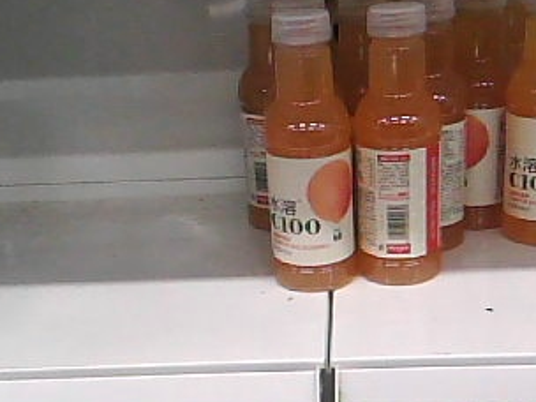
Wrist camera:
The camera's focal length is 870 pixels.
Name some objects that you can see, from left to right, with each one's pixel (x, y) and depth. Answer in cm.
- orange bottle: [309, 159]; 60.5 cm
- orange bottle: [397, 124]; 60.5 cm

